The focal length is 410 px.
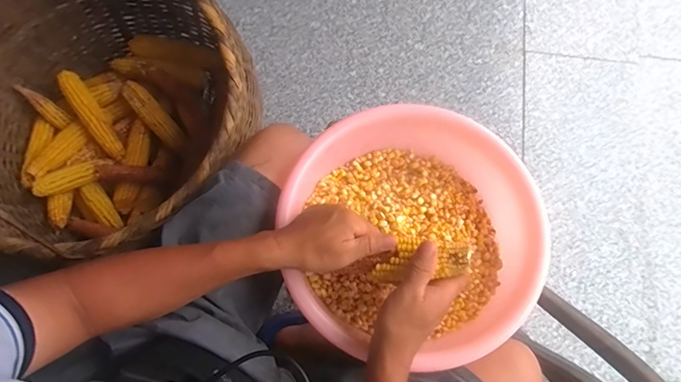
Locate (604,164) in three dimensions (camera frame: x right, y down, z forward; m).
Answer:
(0.631, -0.061, 1.005)

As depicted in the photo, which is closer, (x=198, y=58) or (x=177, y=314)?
(x=177, y=314)

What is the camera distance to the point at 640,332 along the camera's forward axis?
902mm

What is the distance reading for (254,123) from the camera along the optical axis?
0.67m

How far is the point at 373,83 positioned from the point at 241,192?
0.62 m

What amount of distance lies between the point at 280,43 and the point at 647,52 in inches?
36.82

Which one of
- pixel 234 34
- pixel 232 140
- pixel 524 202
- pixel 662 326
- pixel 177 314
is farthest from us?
pixel 662 326

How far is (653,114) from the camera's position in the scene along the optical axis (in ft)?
3.42

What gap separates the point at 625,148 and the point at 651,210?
6.23 inches

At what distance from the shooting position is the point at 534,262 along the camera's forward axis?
0.49m

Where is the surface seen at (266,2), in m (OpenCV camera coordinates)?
(-0.193, -0.490, 1.101)

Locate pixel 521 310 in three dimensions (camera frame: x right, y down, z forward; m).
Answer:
(0.204, 0.136, 0.466)

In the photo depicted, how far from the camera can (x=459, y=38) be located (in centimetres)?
107.6

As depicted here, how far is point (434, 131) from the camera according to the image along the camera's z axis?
0.57 meters

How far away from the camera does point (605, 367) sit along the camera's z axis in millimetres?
879

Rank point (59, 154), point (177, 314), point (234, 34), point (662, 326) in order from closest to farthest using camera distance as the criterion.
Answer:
point (177, 314) → point (234, 34) → point (59, 154) → point (662, 326)

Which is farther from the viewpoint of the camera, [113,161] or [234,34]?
[113,161]

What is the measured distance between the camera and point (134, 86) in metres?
0.81

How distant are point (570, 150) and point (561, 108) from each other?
4.28 inches

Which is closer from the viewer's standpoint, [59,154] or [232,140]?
[232,140]

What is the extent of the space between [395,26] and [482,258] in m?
0.74

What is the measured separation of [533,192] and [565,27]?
0.77 meters

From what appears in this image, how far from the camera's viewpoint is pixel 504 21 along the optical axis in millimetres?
1089
